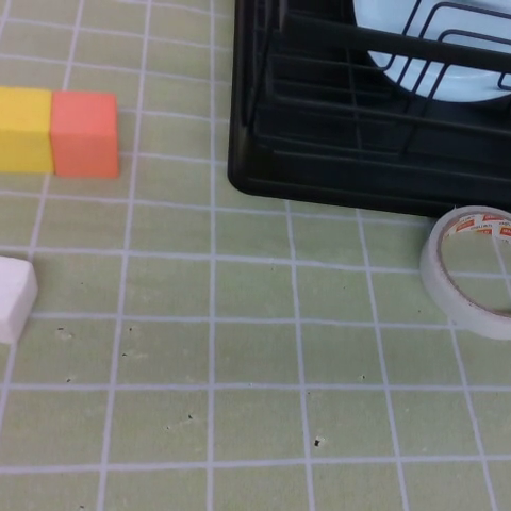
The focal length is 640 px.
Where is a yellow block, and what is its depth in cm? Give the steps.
Pixel: (25, 151)
Edge pixels: (26, 88), (26, 171)
Span in the image = 171 - 88 = 83 px
True span ≈ 5.0 cm
Distance from the camera = focal length × true span / span in the image = 640 × 5.0 / 83 = 38.6 cm
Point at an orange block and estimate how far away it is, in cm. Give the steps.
Pixel: (84, 125)
Edge pixels: (84, 92), (84, 177)
Span in the image = 177 - 92 = 85 px
True span ≈ 5.2 cm
Distance from the camera = focal length × true span / span in the image = 640 × 5.2 / 85 = 39.2 cm
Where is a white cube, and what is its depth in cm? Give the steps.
Pixel: (17, 287)
Edge pixels: (17, 259), (17, 340)
Span in the image = 340 - 259 = 81 px
True span ≈ 4.2 cm
Distance from the camera = focal length × true span / span in the image = 640 × 4.2 / 81 = 33.2 cm
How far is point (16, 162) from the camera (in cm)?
39.5
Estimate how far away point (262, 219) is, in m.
0.43
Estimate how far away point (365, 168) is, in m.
0.44
